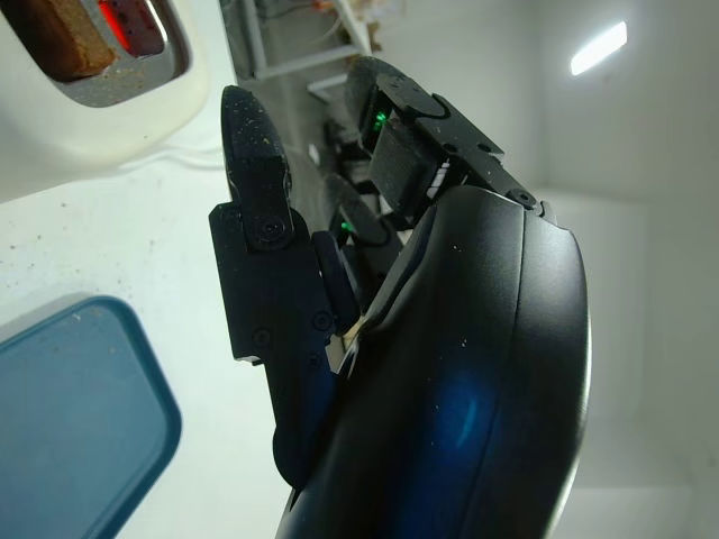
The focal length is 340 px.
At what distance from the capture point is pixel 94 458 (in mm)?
238

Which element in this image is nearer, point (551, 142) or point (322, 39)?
point (322, 39)

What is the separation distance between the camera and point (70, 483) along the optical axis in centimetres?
21.9

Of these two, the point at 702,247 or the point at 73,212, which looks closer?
the point at 73,212

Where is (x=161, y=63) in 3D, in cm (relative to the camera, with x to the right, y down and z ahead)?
(-8.2, -8.8, 14.8)

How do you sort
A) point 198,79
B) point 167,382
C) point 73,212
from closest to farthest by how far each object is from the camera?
point 198,79, point 73,212, point 167,382

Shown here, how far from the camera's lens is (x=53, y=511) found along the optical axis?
206mm

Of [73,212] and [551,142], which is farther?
[551,142]

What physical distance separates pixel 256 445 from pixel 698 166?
3.29 meters

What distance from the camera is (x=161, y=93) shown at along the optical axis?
0.447ft

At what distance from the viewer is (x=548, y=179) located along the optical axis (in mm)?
3276

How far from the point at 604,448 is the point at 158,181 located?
4.07 m

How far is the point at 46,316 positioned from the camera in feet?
0.73

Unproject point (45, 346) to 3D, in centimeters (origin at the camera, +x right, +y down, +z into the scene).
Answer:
(-19.7, 5.4, 21.7)

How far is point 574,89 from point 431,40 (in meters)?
1.36

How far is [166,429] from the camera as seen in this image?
300mm

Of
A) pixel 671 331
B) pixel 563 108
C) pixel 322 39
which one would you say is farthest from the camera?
pixel 563 108

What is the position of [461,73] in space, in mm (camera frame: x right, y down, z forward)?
(1079, -1801, 3189)

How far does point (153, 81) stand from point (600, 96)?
369.5cm

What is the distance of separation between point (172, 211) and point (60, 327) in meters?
0.15

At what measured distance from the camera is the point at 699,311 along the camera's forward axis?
245.0 centimetres

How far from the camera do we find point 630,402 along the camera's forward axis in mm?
2930

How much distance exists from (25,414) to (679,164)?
348.7 centimetres
